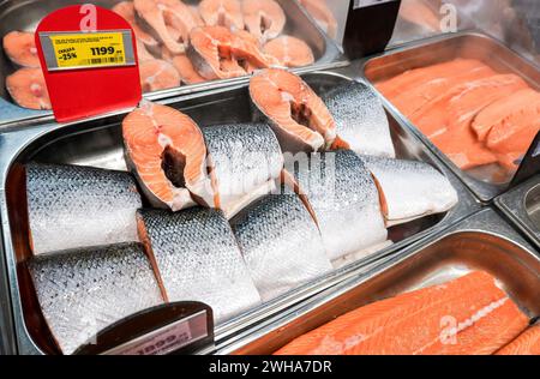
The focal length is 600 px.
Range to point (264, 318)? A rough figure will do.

~21 in

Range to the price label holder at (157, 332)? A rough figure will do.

~17 in

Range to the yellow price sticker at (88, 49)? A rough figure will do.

~24 in

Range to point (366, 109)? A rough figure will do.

~28 in

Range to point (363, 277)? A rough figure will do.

~23 in

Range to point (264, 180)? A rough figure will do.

~25 in

